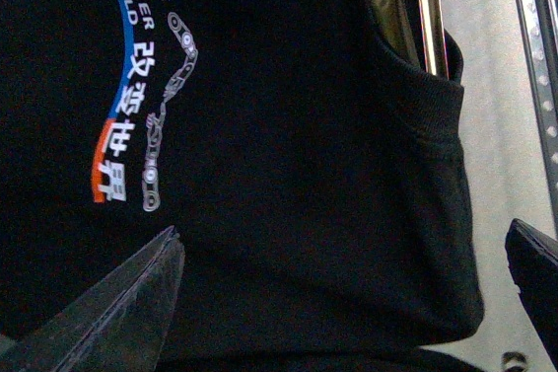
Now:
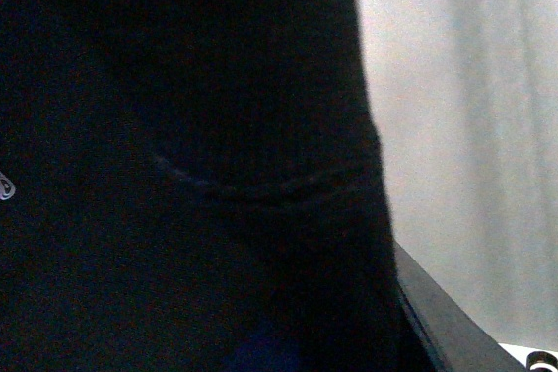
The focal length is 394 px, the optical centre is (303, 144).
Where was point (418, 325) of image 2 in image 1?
on the gripper
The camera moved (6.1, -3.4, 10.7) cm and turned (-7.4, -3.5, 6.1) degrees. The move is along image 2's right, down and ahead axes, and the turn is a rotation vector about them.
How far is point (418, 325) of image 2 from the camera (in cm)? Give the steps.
In image 1: it moves with the camera, so can't triangulate
Depth by eye ~ 6.9 cm
